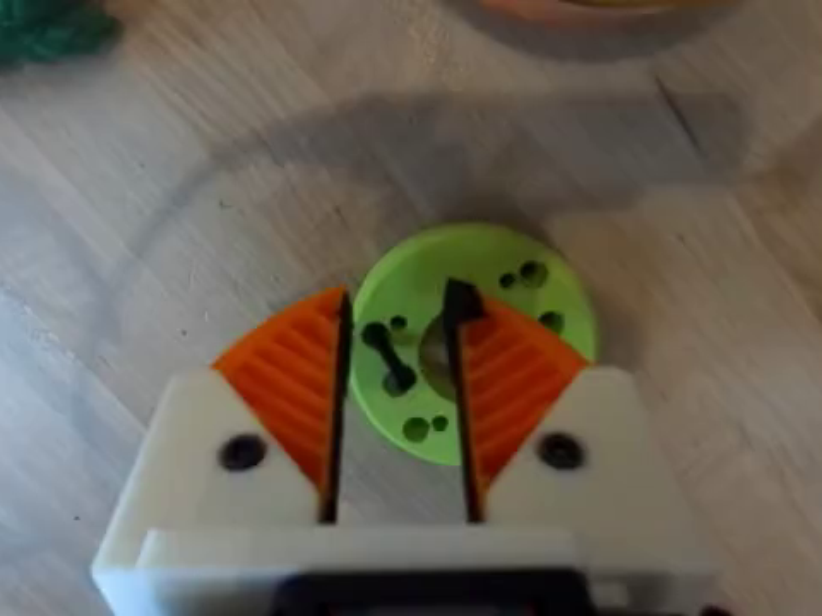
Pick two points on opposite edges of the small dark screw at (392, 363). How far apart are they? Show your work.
Actual size ≈ 2.8 cm
Edges: (370, 322), (406, 390)
Size in the image = √((406 - 370)² + (390 - 322)²) = 77 px
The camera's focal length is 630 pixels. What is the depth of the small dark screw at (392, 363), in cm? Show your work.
Distance from the camera = focal length · actual size / size in the image = 630 · 2.8 / 77 = 22.9 cm
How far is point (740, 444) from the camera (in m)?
0.26
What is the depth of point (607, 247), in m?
0.24
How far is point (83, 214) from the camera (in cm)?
22.8
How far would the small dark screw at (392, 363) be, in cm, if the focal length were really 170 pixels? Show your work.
Distance from the camera = focal length · actual size / size in the image = 170 · 2.8 / 77 = 6.2 cm
